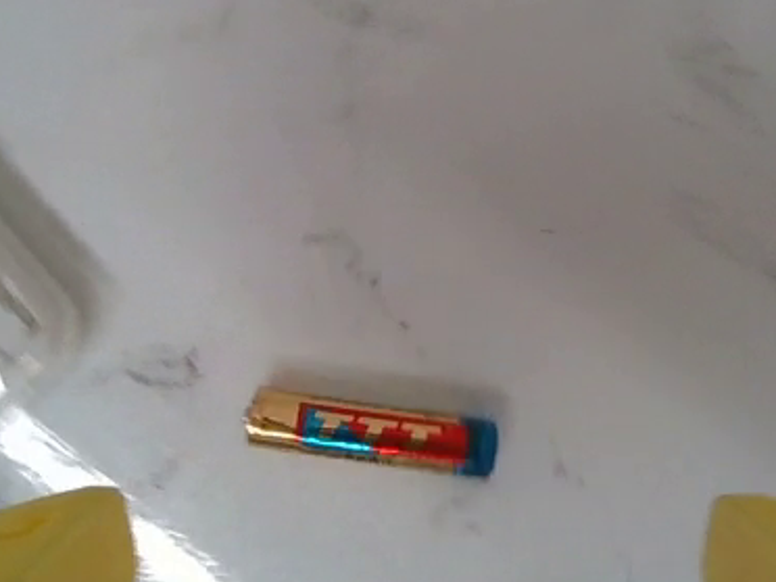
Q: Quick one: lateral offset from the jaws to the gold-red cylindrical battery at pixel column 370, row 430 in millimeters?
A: Something like 8 mm to the left.
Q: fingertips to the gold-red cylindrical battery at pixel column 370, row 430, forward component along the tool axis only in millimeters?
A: Roughly 40 mm.
